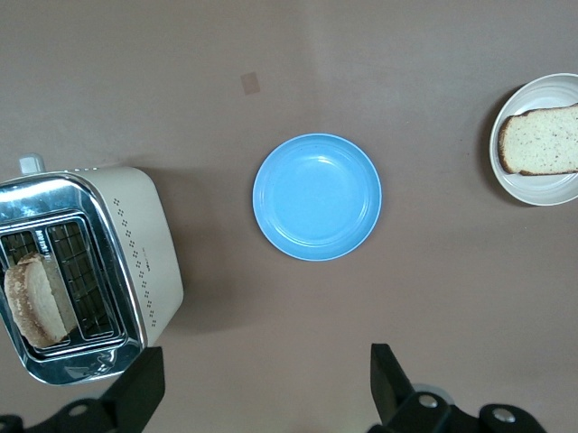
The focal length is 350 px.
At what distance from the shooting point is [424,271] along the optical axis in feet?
1.943

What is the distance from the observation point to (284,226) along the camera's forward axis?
56.0cm

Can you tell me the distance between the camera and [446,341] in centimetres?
61.9

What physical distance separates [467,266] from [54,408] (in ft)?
2.528

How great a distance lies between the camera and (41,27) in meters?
0.505

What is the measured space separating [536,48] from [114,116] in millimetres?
653

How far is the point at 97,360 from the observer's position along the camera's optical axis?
41.4 cm

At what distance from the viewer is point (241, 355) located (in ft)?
2.017

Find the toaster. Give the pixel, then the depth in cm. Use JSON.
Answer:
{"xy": [135, 244], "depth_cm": 42.9}

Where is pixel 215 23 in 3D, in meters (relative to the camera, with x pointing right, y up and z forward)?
(-0.113, 0.289, 0.510)

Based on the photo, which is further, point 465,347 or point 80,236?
point 465,347

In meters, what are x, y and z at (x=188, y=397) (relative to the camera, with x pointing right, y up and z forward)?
(-0.188, -0.321, 0.629)

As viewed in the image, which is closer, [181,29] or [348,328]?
[181,29]

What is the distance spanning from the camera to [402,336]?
0.615m

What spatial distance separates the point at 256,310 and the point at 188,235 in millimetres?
171

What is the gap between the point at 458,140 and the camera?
1.809ft

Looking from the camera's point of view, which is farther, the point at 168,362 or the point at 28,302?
the point at 168,362

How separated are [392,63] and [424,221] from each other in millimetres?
253
